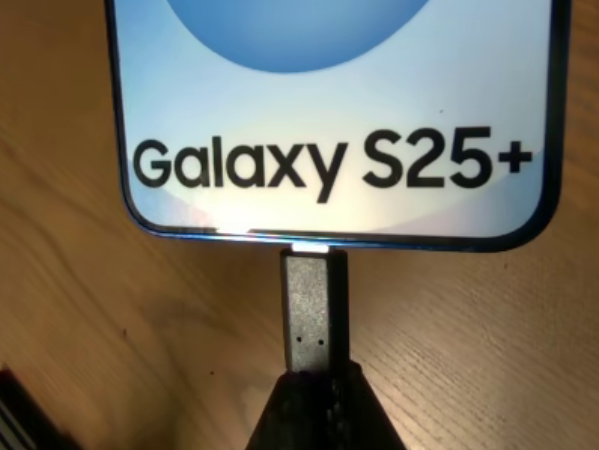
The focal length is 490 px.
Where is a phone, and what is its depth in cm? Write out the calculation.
Position in the image: (339, 92)
Endpoints: (115, 108), (563, 108)
Size in the image = 563 - 115 = 448 px
True size: about 6.6 cm
Depth = focal length * true size / size in the image = 490 * 6.6 / 448 = 7.2 cm
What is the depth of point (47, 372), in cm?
45.3
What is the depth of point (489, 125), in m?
0.064
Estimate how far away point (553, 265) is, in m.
0.258
